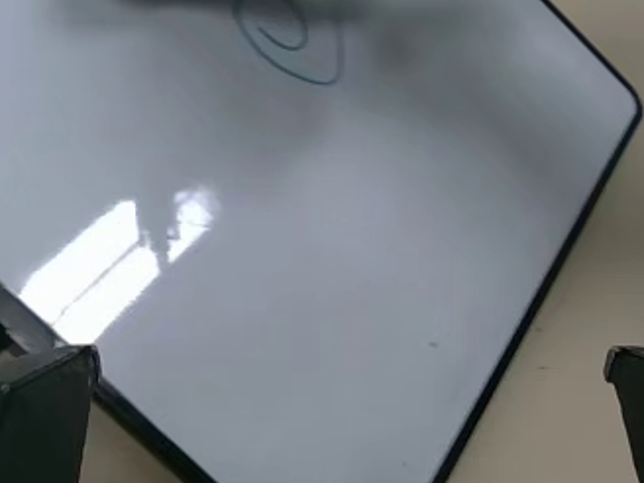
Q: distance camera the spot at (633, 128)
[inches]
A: ~13.5 inches
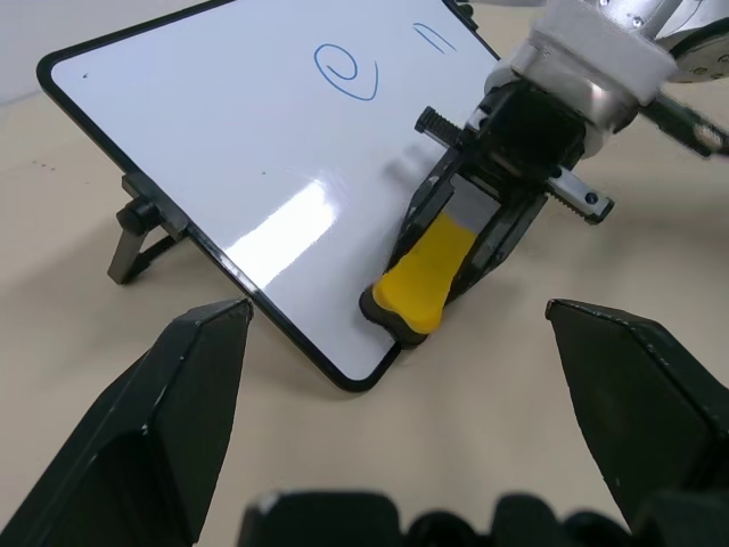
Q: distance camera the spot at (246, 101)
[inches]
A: ~8.6 inches
